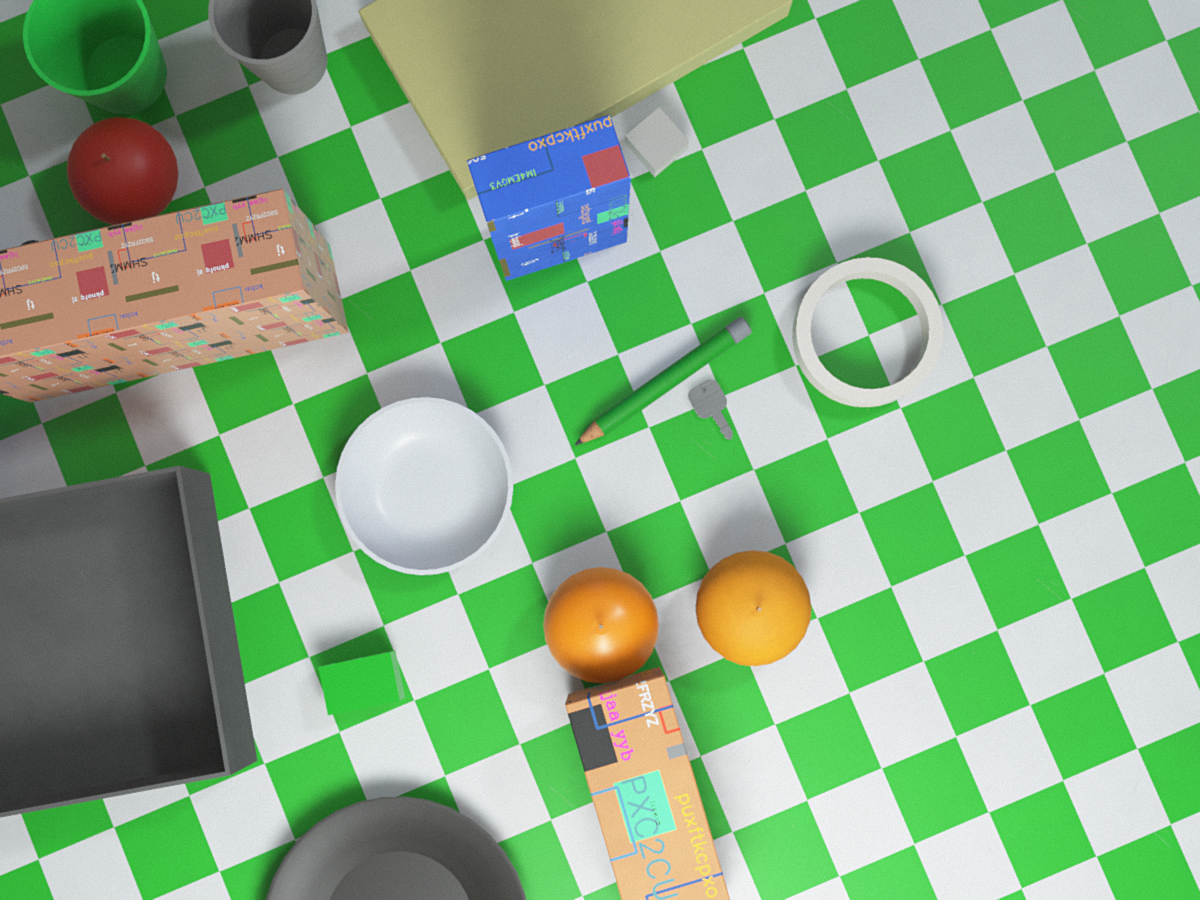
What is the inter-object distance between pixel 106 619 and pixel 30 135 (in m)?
0.324

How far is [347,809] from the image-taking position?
1.044 m

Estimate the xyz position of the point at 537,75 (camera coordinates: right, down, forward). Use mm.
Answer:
(-40, -241, 1069)

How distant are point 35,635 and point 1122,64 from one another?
0.803 meters

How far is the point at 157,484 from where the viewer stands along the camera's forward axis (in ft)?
3.483

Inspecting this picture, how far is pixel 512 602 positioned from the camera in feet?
3.522

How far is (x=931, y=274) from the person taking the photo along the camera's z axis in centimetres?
108.8

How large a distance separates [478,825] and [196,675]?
20.6 cm

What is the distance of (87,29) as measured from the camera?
3.531 feet

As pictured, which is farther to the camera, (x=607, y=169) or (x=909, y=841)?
(x=909, y=841)

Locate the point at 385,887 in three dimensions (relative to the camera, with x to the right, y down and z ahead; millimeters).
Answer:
(-136, 278, 1056)

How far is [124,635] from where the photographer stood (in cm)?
107.0

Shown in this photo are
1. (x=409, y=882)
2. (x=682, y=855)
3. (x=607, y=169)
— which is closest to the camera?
(x=607, y=169)

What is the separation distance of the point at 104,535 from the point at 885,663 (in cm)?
51.1

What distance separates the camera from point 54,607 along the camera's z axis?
3.515 feet

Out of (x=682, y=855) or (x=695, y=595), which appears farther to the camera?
(x=695, y=595)

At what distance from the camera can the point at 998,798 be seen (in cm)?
106.3
